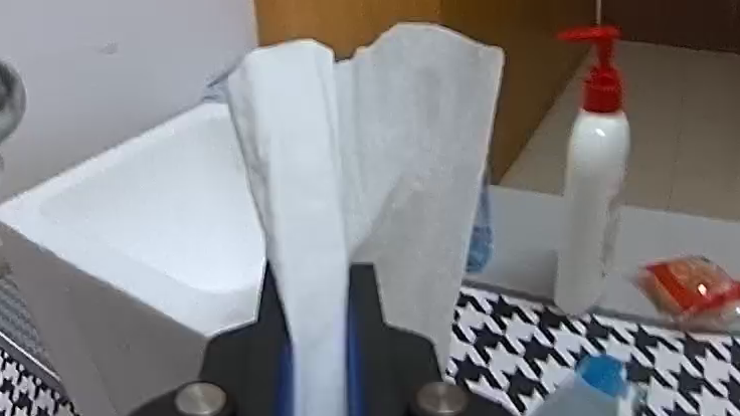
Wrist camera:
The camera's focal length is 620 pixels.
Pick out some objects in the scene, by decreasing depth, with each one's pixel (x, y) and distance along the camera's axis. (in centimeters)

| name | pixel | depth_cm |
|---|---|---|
| white pump bottle | [599, 141] | 35.8 |
| clear bottle blue cap | [605, 373] | 24.5 |

